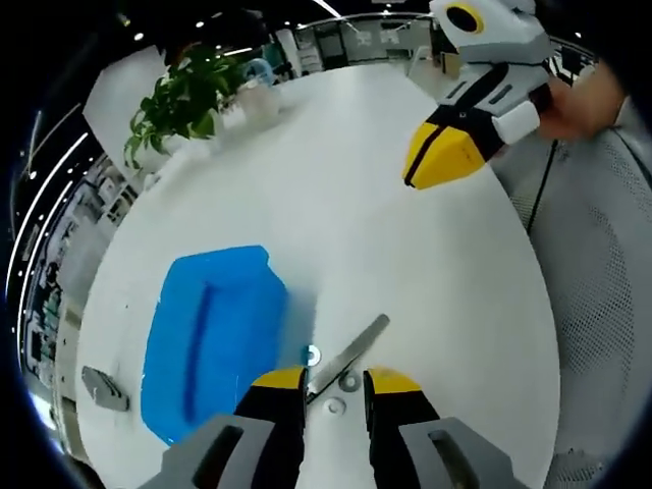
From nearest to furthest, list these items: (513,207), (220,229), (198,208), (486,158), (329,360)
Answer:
(486,158) → (329,360) → (513,207) → (220,229) → (198,208)

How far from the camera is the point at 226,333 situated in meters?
0.174

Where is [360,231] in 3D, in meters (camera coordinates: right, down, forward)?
(0.021, -0.031, 0.201)

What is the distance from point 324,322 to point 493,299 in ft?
0.453

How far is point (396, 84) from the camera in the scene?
1.614 ft

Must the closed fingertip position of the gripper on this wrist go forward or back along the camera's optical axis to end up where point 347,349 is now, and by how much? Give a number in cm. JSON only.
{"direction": "forward", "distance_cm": 3.1}

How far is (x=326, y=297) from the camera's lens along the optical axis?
17.4 cm

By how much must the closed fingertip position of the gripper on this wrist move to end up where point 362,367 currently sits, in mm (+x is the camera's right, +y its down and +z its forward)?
(13, 14, 24)

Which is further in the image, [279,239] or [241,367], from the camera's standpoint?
[279,239]

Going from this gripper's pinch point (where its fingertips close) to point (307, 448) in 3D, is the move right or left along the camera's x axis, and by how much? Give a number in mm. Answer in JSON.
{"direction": "left", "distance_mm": 26}

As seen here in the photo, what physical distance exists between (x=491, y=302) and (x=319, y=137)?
360 millimetres

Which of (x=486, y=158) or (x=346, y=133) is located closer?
(x=486, y=158)

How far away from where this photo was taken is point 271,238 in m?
0.224

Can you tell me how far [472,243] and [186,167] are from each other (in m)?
0.734

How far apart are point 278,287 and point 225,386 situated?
0.103 m

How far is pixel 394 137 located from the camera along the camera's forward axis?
0.937ft

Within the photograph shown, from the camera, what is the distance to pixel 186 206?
33.8 centimetres

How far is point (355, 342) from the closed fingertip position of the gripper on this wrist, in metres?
0.034

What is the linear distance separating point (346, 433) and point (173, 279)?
20.2 centimetres

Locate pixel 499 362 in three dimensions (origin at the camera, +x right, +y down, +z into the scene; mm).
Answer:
(118, 72, 113)

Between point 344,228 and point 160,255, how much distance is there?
324 mm

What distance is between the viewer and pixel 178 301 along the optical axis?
0.549ft

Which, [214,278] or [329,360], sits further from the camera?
[214,278]

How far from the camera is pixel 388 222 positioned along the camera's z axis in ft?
0.653

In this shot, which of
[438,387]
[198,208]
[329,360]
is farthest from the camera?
[198,208]

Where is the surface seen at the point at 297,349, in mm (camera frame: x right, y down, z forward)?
(-31, 66, 156)

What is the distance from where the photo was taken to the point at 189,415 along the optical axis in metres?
0.132
